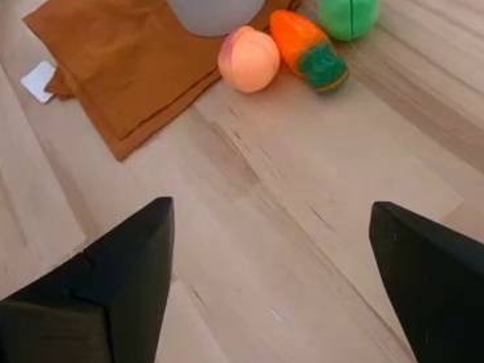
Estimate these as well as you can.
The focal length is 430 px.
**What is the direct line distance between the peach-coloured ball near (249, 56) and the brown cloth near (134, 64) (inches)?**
5.4 in

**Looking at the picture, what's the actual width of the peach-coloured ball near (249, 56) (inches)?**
1.9 in

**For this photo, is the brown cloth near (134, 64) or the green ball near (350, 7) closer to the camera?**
the green ball

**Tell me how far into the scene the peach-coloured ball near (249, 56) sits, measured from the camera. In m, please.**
0.336 m

